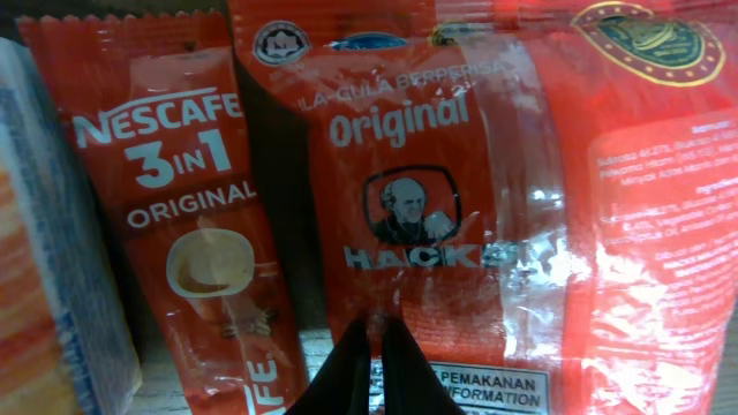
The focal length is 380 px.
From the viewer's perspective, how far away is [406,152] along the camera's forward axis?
2.56 inches

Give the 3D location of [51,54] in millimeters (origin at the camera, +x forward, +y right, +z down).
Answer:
(63, -54, -26)

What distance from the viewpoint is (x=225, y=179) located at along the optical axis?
7.6 cm

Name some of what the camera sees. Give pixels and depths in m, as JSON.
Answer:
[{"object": "red Nescafe sachet", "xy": [186, 232], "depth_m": 0.075}]

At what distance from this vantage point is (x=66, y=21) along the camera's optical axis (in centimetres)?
6.4

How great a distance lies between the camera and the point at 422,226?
7.0 cm

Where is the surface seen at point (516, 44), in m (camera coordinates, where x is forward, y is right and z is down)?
(0.067, 0.026, -0.029)

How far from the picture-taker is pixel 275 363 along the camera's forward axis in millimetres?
87

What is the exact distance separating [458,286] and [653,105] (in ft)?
0.156

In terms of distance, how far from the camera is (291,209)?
91 mm

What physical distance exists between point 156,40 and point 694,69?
3.95 inches

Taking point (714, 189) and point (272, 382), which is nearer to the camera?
point (714, 189)

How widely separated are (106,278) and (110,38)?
0.045 metres

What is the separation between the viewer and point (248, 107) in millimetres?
82

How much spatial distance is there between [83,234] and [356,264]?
5.0cm

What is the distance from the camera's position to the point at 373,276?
79 millimetres
